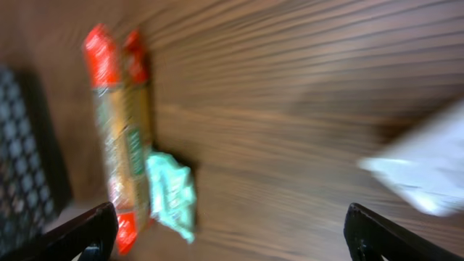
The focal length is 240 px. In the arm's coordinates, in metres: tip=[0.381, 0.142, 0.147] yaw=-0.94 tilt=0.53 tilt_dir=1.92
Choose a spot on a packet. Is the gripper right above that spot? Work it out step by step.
Packet: pixel (117, 124)
Going straight down, the gripper lands at: (310, 125)
Offset right in the image ≈ -0.231 m
Offset up in the image ≈ -0.020 m
Image right, in the arm's axes = (cos(yaw), sin(yaw)) = (cos(-0.94), sin(-0.94)) = (0.590, -0.808)
Image up, in the arm's axes = (-sin(yaw), cos(yaw)) = (0.808, 0.590)
Move = offset right * image right + offset up * image up = -0.231 * (0.590, -0.808) + (-0.020) * (0.808, 0.590) = (-0.152, 0.175) m
Target = tip + move = (0.381, 0.142) + (-0.152, 0.175) = (0.229, 0.317) m
Distance to move = sqrt((-0.152)^2 + 0.175^2) = 0.232 m
Lined up (within 0.02 m)? 0.232 >= 0.02, so no
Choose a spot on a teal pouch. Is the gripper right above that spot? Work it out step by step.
Teal pouch: pixel (172, 196)
Going straight down, the gripper lands at: (310, 125)
Offset right in the image ≈ -0.164 m
Offset up in the image ≈ -0.118 m
Image right, in the arm's axes = (cos(yaw), sin(yaw)) = (cos(-0.94), sin(-0.94)) = (0.590, -0.808)
Image up, in the arm's axes = (-sin(yaw), cos(yaw)) = (0.808, 0.590)
Move = offset right * image right + offset up * image up = -0.164 * (0.590, -0.808) + (-0.118) * (0.808, 0.590) = (-0.192, 0.063) m
Target = tip + move = (0.381, 0.142) + (-0.192, 0.063) = (0.189, 0.205) m
Distance to move = sqrt((-0.192)^2 + 0.063^2) = 0.202 m
Lined up (within 0.02 m)? 0.202 >= 0.02, so no
